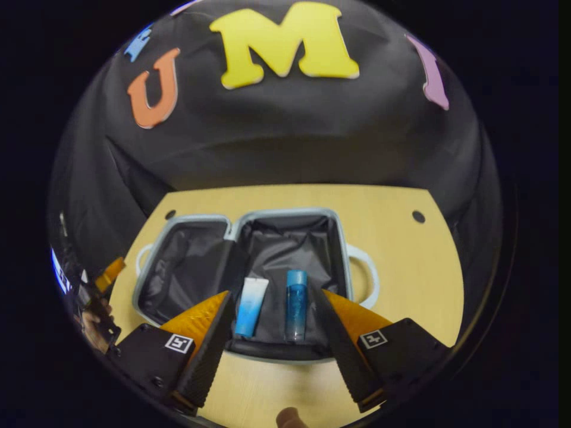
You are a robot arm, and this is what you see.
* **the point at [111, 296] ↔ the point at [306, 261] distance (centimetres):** 62.0
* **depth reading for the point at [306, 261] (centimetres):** 39.8
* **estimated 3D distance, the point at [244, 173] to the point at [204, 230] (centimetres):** 28.2
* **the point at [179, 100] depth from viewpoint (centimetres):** 40.8
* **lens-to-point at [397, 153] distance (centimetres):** 55.8
